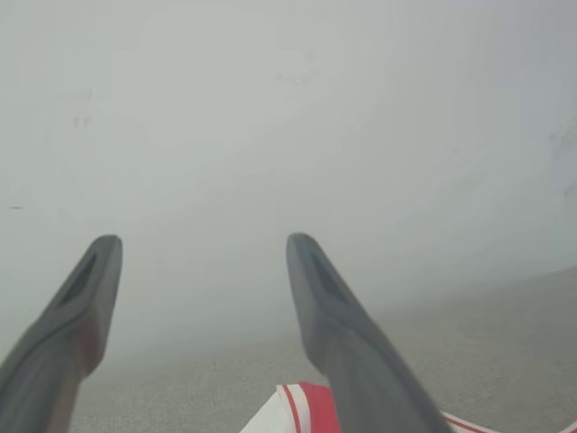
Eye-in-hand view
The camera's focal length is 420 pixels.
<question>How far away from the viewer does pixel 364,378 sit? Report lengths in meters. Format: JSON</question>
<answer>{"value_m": 0.069}</answer>
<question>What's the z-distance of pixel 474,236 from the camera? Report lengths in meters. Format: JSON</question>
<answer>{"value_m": 0.734}</answer>
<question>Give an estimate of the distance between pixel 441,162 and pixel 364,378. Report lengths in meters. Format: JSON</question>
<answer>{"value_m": 0.649}</answer>
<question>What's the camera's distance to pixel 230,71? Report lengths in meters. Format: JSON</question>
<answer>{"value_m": 0.527}</answer>
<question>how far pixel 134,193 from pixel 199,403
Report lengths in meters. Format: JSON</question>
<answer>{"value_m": 0.281}</answer>
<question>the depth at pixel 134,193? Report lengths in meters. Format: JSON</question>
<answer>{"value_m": 0.525}</answer>
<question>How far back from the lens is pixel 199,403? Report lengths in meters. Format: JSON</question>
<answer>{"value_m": 0.374}</answer>
